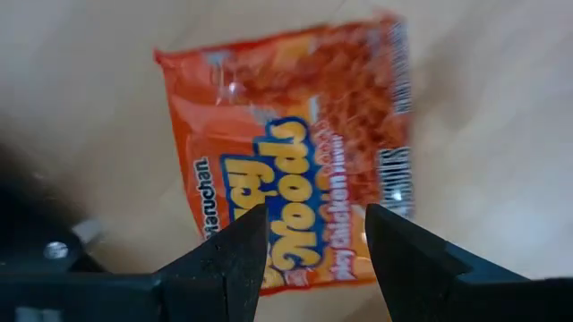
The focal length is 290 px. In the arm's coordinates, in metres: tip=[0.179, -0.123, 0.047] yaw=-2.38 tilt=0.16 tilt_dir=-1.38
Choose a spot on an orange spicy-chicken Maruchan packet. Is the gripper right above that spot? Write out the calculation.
Orange spicy-chicken Maruchan packet: pixel (295, 152)
Where the gripper would land: (307, 195)
Error right in the image ~ -0.005 m
Error up in the image ~ 0.020 m
Image right, in the arm's axes = (cos(yaw), sin(yaw)) = (cos(-2.38), sin(-2.38)) = (-0.724, -0.690)
Image up, in the arm's axes = (-sin(yaw), cos(yaw)) = (0.690, -0.724)
Move = error right * image right + error up * image up = -0.005 * (-0.724, -0.690) + 0.020 * (0.690, -0.724) = (0.017, -0.011) m
Goal = tip + move = (0.179, -0.123) + (0.017, -0.011) = (0.196, -0.134) m
Distance to move = sqrt(0.017**2 + (-0.011)**2) = 0.02025 m
Lined up (within 0.02 m)? 0.02025 >= 0.02, so no
